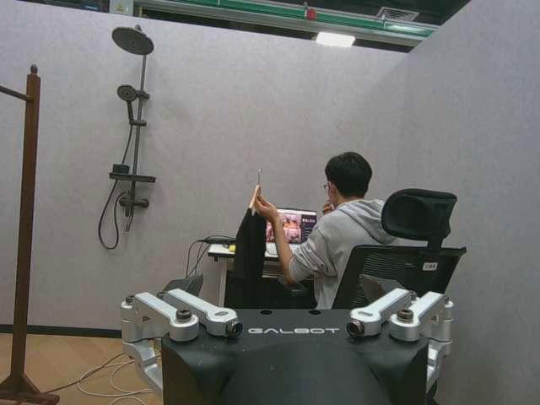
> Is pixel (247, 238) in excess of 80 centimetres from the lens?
Yes
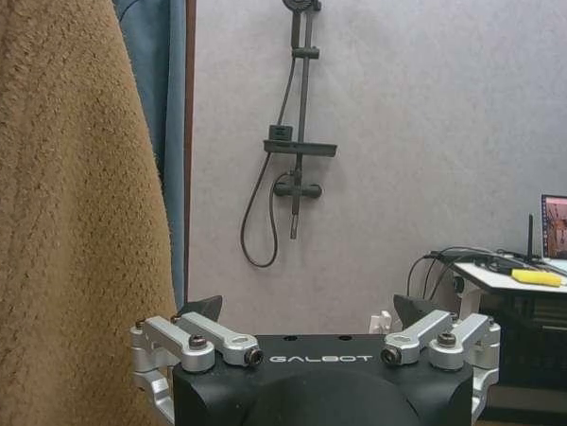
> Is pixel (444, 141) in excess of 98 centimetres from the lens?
Yes
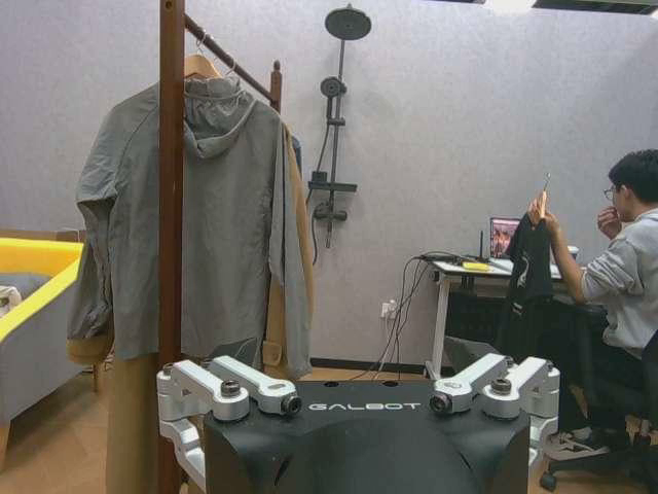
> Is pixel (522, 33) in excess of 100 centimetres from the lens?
Yes
